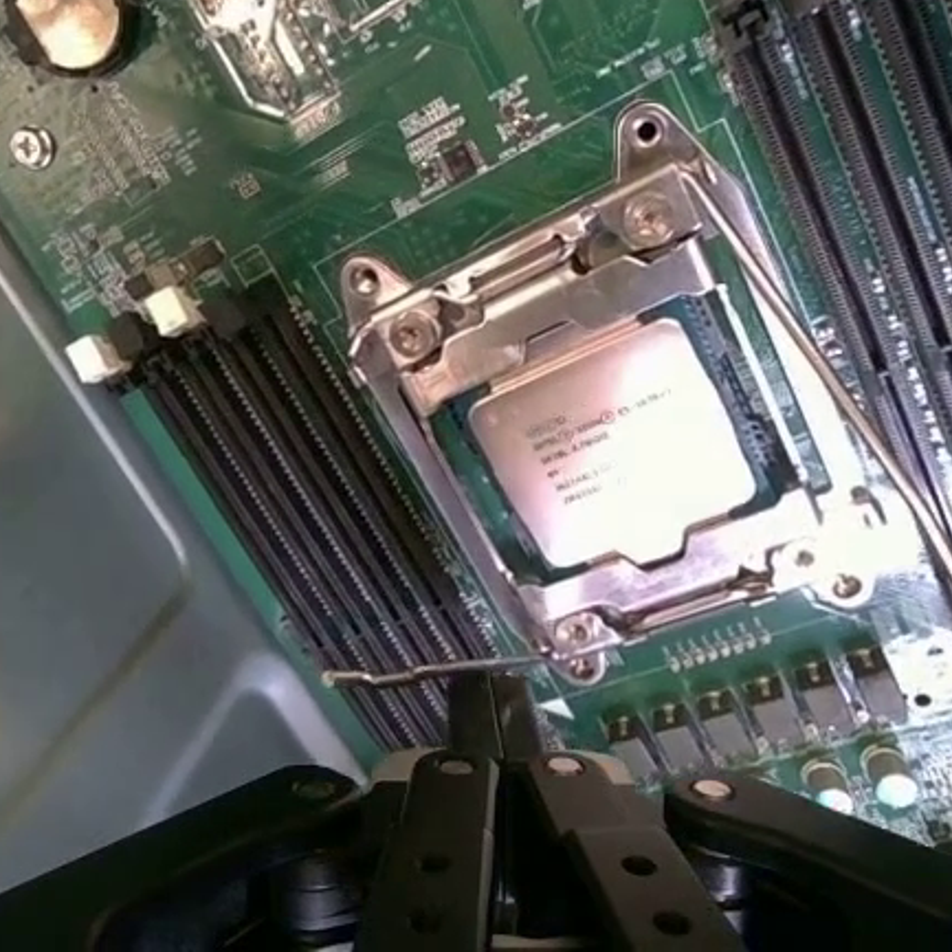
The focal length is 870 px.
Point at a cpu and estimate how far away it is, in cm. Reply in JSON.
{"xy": [618, 440], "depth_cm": 15.8}
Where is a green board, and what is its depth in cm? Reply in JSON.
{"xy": [194, 172], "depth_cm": 16.4}
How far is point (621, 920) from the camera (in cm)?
7.3
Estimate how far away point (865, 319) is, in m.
0.147
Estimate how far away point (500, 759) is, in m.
0.114
